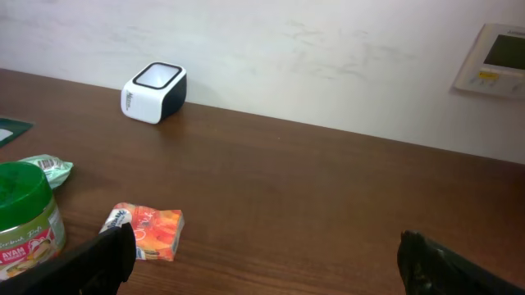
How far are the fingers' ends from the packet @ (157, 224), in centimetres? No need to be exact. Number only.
21
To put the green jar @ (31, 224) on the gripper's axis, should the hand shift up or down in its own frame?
down
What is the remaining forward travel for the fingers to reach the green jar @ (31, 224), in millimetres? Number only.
96
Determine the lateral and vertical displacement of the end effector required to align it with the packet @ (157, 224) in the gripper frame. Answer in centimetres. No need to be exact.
left by 11 / down by 12
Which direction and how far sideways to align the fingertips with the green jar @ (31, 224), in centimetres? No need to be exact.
left by 19
